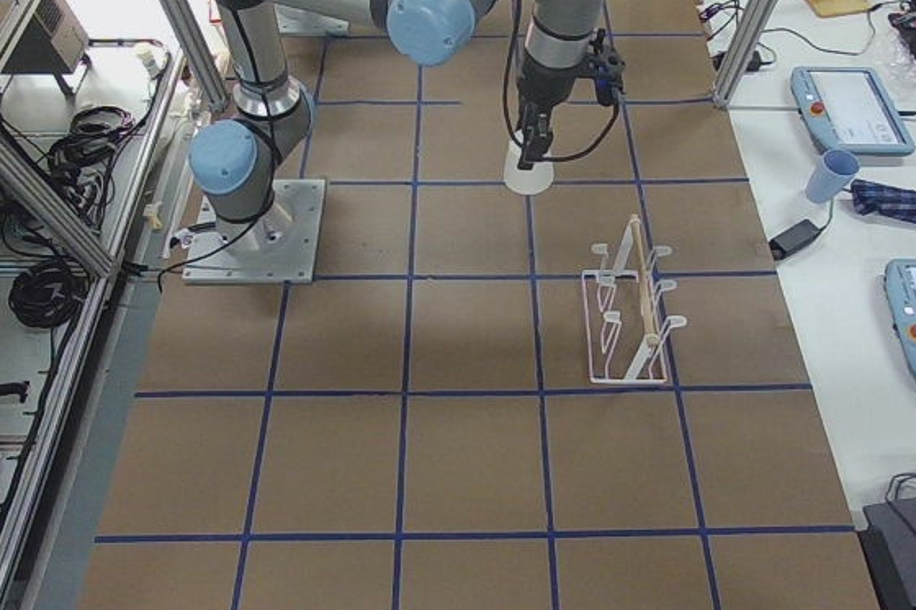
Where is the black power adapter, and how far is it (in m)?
(781, 244), 1.280 m
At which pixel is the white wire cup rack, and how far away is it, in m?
(627, 331), 1.117 m
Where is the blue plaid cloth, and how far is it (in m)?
(869, 197), 1.330 m
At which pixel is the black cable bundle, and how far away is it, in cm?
(48, 291), 198.8 cm
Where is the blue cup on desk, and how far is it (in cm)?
(833, 169), 129.9 cm
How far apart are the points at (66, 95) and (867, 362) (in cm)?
279.7
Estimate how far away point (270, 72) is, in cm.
99.5
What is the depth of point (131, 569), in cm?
92.5
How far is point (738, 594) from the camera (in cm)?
90.0
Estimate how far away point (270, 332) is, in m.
1.125
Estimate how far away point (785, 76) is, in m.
1.569
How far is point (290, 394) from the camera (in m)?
1.064
